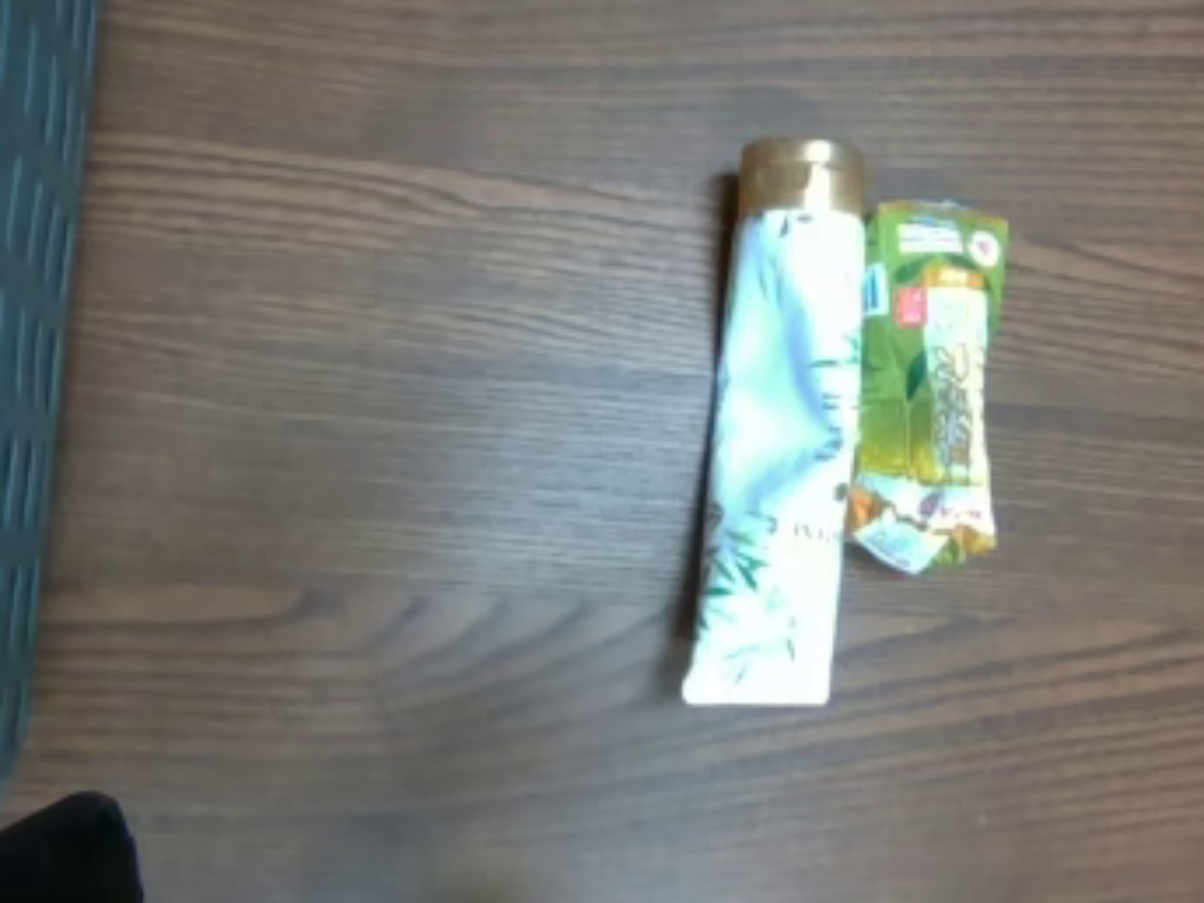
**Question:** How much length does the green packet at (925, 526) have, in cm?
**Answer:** Somewhere around 14.0 centimeters.

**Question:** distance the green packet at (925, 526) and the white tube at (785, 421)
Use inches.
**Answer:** Around 2.5 inches, point to point.

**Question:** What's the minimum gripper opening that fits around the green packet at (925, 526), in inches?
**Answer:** I'd put it at 1.7 inches.

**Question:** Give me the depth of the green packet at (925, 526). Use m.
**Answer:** Roughly 0.419 meters from the viewpoint.

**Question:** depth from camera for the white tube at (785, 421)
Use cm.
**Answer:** Its depth is about 42.1 centimeters.

